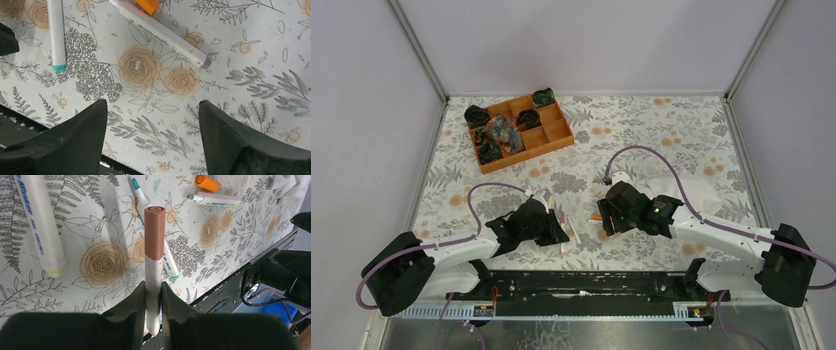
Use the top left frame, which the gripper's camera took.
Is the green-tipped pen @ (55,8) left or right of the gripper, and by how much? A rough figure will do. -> Estimate: 9 centimetres left.
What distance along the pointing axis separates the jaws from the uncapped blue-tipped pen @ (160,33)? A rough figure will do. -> 8 centimetres from the fingertips.
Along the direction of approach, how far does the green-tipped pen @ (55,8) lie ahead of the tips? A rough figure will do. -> 10 centimetres along the approach axis.
